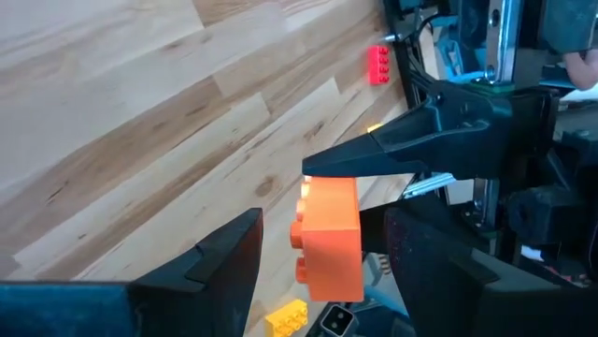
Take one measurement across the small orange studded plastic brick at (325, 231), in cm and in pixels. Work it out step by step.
True span ≈ 5.0 cm
Endpoints: (322, 177), (329, 300)
Span in pixels = sqrt((329 - 322)^2 + (300 - 177)^2) = 123 px
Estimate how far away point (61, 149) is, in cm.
24.3
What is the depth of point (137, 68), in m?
0.278
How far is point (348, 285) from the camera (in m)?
0.107
